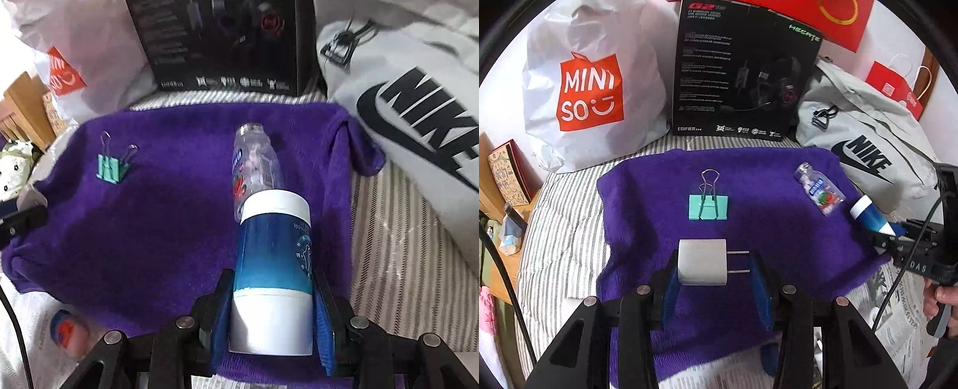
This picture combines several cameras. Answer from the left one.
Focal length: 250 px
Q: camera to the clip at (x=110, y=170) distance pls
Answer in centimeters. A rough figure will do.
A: Looks like 24 centimeters.
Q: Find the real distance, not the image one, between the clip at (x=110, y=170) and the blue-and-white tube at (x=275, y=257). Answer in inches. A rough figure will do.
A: Best guess: 9 inches.
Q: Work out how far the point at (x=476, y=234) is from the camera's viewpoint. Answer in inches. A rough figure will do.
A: Depth: 4 inches.
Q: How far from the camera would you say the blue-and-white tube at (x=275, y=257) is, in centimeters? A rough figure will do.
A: About 9 centimeters from the camera.
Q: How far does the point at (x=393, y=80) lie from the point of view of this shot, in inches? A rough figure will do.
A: 6 inches.
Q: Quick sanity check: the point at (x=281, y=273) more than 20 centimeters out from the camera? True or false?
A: False.
